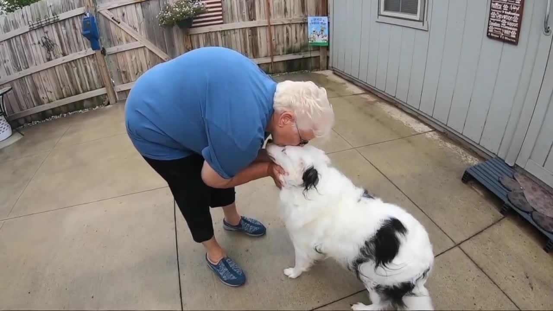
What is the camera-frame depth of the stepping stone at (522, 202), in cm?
253.5
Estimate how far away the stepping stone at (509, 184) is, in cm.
273.8
